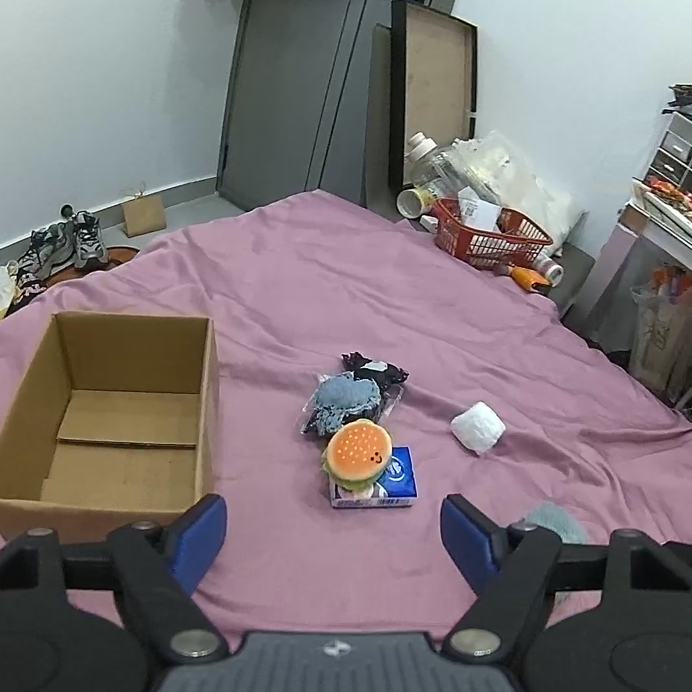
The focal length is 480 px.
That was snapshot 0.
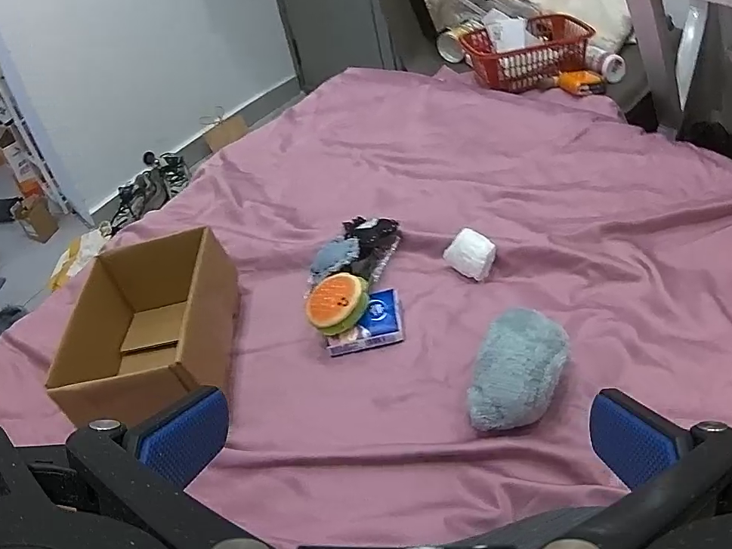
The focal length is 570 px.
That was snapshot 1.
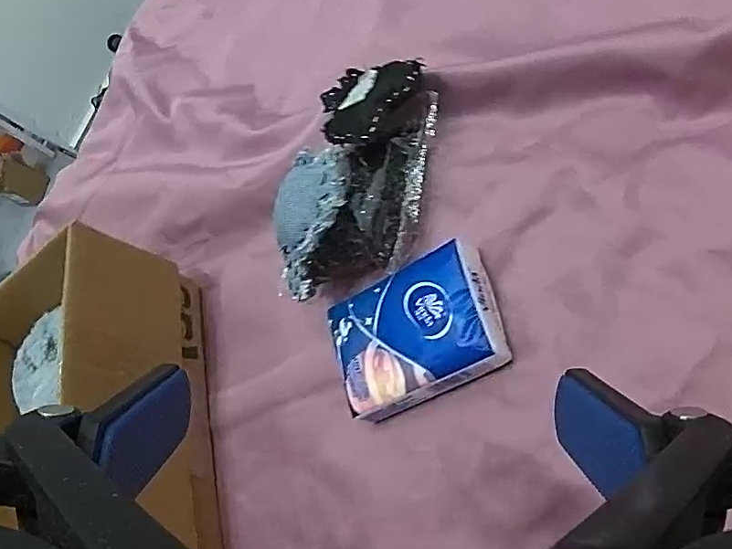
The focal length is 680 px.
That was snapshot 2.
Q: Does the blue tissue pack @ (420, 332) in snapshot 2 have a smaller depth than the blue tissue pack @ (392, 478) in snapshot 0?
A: Yes
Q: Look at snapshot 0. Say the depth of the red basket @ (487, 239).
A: Roughly 74.1 centimeters
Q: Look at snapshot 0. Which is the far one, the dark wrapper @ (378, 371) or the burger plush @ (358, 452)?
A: The dark wrapper
